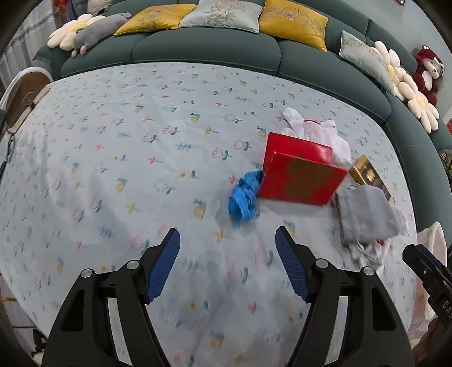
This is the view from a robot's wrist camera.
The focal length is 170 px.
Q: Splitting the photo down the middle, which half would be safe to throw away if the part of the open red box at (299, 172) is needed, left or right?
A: left
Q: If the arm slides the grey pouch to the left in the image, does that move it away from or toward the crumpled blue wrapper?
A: toward
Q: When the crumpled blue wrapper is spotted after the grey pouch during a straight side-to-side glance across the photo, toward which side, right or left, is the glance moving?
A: left
